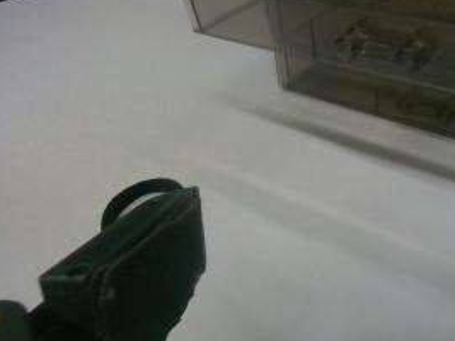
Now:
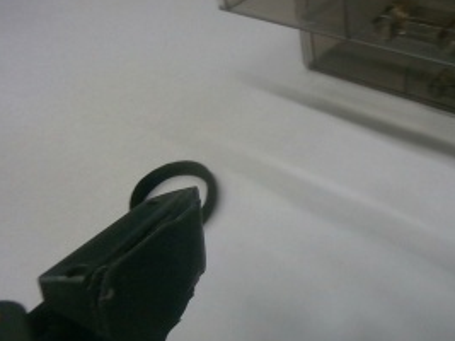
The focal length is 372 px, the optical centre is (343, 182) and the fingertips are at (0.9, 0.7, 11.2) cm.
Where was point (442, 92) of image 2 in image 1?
[409, 110]
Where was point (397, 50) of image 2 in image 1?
[362, 69]
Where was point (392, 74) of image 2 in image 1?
[364, 93]
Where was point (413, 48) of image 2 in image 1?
[375, 67]
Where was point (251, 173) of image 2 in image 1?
[226, 189]
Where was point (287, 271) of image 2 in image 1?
[263, 284]
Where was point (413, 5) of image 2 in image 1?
[374, 28]
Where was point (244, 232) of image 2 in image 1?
[219, 247]
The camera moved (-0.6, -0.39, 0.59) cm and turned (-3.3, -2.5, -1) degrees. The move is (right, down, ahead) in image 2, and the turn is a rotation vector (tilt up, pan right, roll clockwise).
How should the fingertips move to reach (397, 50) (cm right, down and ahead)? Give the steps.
Match in image 1: (362, 69)
Lens distortion: small
Without the rotation = (362, 69) rotated by (3.3, 2.5, 1) degrees = (381, 45)
Parallax in x = 381 - 397 = -16 px
Pixels from centre = 381 - 343 = 38 px
Depth = (focal length * move right - pixels from centre * move ahead) / parallax = (372 * (-0.6) - 38 * 0.59) / (-16) = (-223.2 - 22.42) / (-16) = -245.62 / (-16) = 15.4 cm
Right of the camera = (x - centre x) * depth / focal length = (397 - 343) * 15.4 / 372 = 2.2 cm
Down from the camera = (y - centre y) * depth / focal length = (50 - 182) * 15.4 / 372 = -5.5 cm
Offset = (right, down, depth) - fingertips = (2.2, -5.5, 15.4) - (0.9, 0.7, 11.2) = (1.3, -6.2, 4.2) cm
Between the fingers? no
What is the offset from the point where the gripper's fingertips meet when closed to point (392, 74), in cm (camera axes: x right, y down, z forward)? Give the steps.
Match in image 1: (364, 93)
Lens distortion: small
Without the rotation = (364, 93) rotated by (3.3, 2.5, 1) degrees = (383, 70)
Parallax in x = 383 - 392 = -9 px, too small to triangulate
Estimated depth: about 23.7 cm
Right of the camera = (x - centre x) * depth / focal length = (392 - 343) * 23.7 / 372 = 3.1 cm
Down from the camera = (y - centre y) * depth / focal length = (74 - 182) * 23.7 / 372 = -6.9 cm
Offset = (right, down, depth) - fingertips = (3.1, -6.9, 23.7) - (0.9, 0.7, 11.2) = (2.2, -7.6, 12.5) cm
Between the fingers? no
